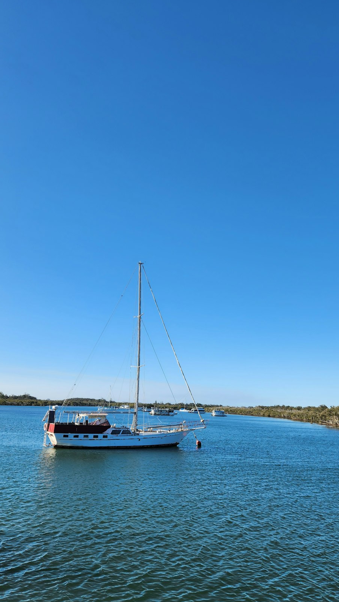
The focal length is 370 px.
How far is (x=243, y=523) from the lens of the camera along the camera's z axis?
24.6 meters

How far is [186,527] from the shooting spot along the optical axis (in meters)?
23.4

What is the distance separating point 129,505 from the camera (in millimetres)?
27734

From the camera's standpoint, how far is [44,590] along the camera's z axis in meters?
15.0

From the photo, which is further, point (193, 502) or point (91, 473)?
point (91, 473)

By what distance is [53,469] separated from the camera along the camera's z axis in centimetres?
4177

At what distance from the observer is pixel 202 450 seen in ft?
216

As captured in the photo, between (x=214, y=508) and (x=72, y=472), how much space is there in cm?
1914

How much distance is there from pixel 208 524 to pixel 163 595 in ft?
32.4

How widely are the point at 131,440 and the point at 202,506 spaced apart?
3290cm

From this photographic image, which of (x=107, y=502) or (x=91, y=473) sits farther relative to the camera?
(x=91, y=473)

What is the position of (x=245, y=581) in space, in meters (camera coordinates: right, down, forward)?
(3.47, 13.01, 16.67)

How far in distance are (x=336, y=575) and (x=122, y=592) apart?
10.5 m

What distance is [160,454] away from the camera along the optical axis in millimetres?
56449

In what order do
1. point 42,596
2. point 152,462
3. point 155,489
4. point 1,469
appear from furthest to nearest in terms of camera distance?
point 152,462
point 1,469
point 155,489
point 42,596

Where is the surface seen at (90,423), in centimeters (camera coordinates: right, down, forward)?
(-1345, 2149, 6283)

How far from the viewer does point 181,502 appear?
29384 millimetres

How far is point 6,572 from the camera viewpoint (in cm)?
1637

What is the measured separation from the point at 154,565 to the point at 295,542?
30.3 ft

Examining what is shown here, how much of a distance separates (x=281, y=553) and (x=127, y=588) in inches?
366

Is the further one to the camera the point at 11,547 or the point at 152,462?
the point at 152,462

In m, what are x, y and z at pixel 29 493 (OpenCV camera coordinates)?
(-11.58, 16.23, 30.31)

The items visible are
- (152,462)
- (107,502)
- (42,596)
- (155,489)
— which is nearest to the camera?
(42,596)
